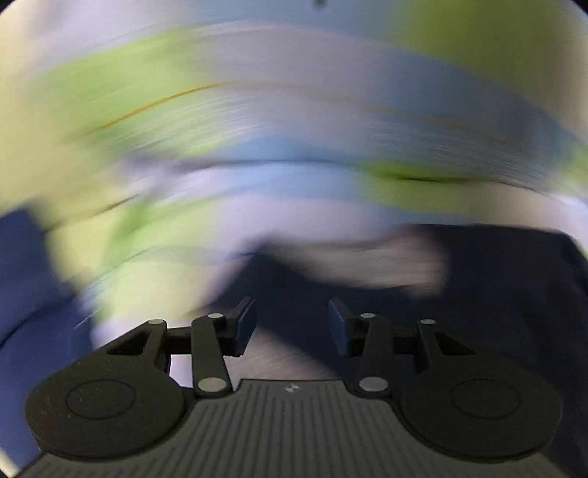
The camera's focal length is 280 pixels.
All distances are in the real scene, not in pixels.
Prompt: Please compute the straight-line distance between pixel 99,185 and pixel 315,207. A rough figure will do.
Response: 29 centimeters

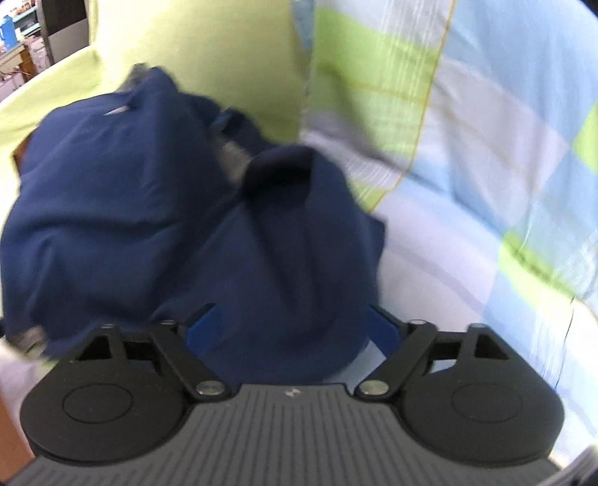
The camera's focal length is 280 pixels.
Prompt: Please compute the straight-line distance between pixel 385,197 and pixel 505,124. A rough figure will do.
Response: 16 centimeters

